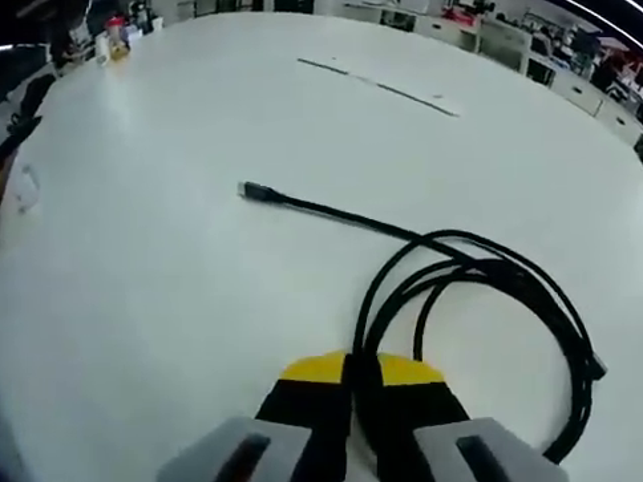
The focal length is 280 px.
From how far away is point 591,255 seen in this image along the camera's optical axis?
164mm

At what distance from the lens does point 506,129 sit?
293 millimetres

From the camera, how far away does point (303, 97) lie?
12.21 inches

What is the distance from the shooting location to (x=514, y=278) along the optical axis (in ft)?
0.483

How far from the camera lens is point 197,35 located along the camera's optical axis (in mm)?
732

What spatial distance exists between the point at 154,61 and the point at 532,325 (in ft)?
2.857

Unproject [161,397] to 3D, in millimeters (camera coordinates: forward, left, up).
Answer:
(112, 87, -81)

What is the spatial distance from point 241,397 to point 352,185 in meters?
0.162

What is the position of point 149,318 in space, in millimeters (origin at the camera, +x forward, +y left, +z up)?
(139, 104, -45)

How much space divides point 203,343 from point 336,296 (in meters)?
0.078

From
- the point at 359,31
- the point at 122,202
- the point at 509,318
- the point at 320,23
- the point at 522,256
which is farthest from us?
the point at 320,23

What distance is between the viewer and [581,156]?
27.9 centimetres

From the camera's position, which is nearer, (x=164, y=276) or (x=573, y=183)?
(x=164, y=276)

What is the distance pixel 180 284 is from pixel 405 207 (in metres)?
0.161

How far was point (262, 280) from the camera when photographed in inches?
6.21

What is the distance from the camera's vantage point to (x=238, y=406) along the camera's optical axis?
0.372 ft

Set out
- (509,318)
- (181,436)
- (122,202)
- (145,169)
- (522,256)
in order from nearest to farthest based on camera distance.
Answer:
(181,436), (509,318), (522,256), (122,202), (145,169)

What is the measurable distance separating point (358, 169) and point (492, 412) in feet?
0.644

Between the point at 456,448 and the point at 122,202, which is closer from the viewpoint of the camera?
the point at 456,448

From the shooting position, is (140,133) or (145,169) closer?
(145,169)

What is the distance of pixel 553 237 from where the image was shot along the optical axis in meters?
0.177

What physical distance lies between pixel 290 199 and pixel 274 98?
7.42 inches

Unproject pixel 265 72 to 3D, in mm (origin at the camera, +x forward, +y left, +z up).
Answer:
(379, 98, 263)
